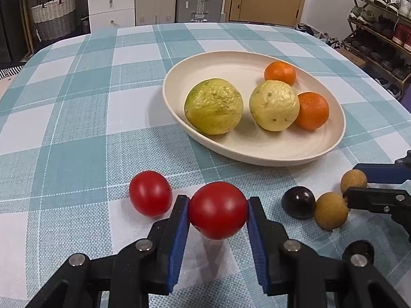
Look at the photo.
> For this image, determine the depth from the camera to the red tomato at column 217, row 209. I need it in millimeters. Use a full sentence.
The red tomato at column 217, row 209 has a depth from the camera of 101 mm.
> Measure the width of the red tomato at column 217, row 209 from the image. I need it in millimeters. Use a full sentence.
Width-wise, the red tomato at column 217, row 209 comes in at 29 mm.
